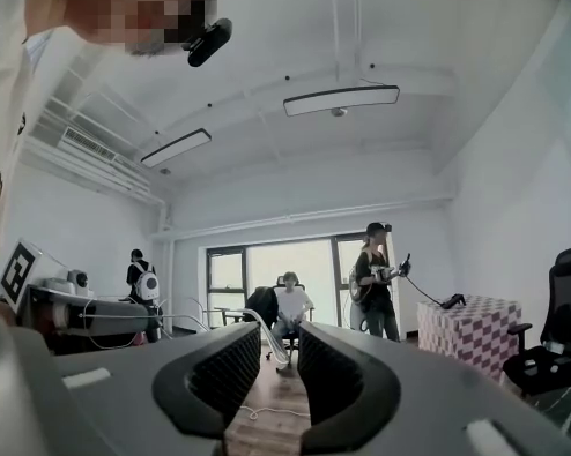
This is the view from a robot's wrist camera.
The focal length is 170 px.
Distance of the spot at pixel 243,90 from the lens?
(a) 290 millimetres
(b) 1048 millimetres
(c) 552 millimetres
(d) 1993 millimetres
(d)
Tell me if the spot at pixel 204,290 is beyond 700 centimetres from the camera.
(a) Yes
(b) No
(b)
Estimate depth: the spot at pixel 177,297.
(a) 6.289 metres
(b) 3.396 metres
(b)
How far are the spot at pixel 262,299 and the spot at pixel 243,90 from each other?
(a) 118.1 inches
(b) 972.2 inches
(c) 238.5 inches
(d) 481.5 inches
(a)
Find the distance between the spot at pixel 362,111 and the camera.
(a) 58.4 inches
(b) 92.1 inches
(b)
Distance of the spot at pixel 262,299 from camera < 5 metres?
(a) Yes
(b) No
(a)
